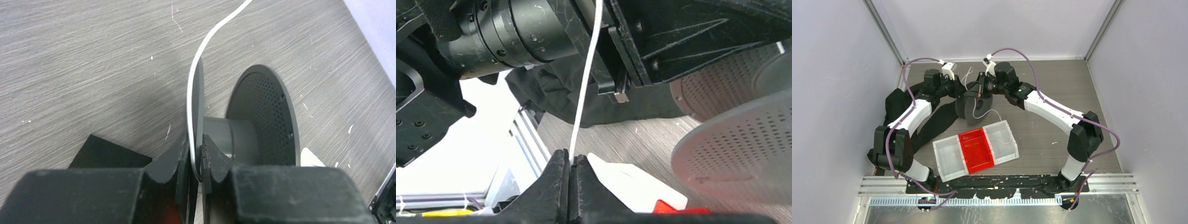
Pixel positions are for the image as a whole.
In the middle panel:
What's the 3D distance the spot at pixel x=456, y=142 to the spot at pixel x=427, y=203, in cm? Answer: 17.3
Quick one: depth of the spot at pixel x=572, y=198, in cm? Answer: 9.1
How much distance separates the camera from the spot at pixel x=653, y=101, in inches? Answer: 17.4
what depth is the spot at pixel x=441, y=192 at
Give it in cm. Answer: 77.7
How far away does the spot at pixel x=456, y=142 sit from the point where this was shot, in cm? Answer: 71.5
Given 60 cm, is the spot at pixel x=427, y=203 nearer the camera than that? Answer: No
